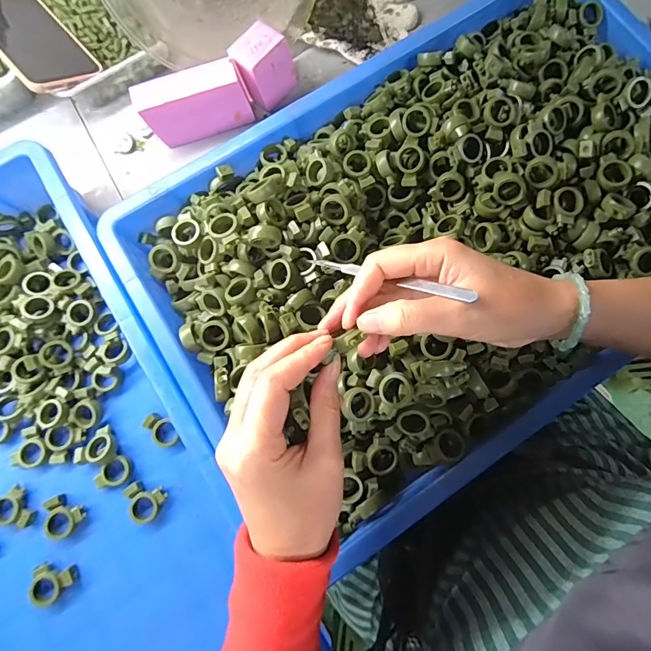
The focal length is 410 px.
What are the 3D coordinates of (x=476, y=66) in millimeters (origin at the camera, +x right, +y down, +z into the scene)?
(149, -254, 372)

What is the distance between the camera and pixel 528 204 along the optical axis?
0.340 m

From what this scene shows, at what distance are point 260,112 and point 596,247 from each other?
1.316ft

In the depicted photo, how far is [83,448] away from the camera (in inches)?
17.30

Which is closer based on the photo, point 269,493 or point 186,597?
point 269,493

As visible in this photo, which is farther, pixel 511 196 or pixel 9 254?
pixel 9 254

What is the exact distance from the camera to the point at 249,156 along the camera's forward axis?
1.315 feet

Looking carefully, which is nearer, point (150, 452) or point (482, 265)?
point (482, 265)

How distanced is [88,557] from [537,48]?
2.137 ft

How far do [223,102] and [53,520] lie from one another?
0.442 metres

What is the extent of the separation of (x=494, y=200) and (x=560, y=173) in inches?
2.25

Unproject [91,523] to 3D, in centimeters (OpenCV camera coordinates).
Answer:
(-21.5, 18.4, 43.7)

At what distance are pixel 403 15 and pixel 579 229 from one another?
0.357 metres

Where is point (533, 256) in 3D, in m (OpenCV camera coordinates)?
(0.184, -0.062, 0.340)

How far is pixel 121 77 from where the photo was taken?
1.619ft

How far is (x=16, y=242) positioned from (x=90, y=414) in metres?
0.206

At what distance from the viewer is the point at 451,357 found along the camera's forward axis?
338 mm

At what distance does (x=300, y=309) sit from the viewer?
0.358 m

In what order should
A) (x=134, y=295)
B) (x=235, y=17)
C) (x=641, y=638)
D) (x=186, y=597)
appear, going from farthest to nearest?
(x=235, y=17) > (x=186, y=597) > (x=134, y=295) > (x=641, y=638)

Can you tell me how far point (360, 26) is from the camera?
48.4 centimetres

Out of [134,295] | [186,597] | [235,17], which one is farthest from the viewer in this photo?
[235,17]

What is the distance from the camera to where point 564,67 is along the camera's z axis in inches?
14.19

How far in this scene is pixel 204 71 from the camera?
0.432m
